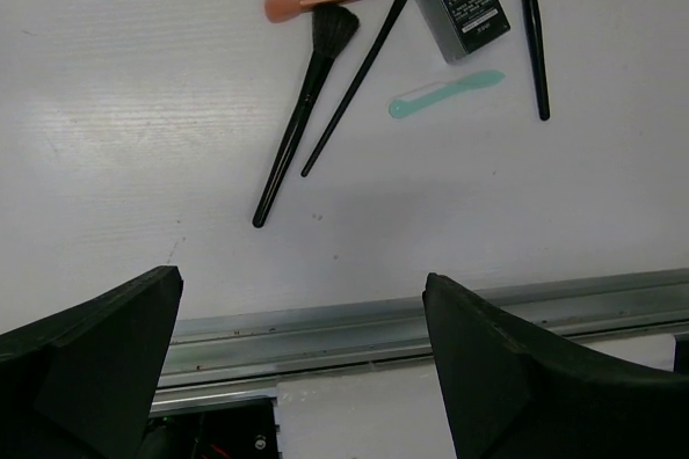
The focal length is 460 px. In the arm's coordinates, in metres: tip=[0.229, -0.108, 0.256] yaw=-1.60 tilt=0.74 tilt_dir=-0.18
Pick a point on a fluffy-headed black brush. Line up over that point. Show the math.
Fluffy-headed black brush: at (334, 22)
Where the gripper would land: (274, 204)
Gap right in the image ~ 0.049 m
Gap up in the image ~ 0.144 m
Image right, in the arm's axes = (cos(yaw), sin(yaw)) = (cos(-1.60), sin(-1.60)) = (-0.029, -1.000)
Image up, in the arm's axes = (-sin(yaw), cos(yaw)) = (1.000, -0.029)
Move = gap right * image right + gap up * image up = 0.049 * (-0.029, -1.000) + 0.144 * (1.000, -0.029) = (0.143, -0.053) m
Target = tip + move = (0.229, -0.108) + (0.143, -0.053) = (0.372, -0.161) m
Length of the move = sqrt(0.143**2 + (-0.053)**2) = 0.153 m
Already lined up (within 0.02 m)? 0.153 >= 0.02, so no
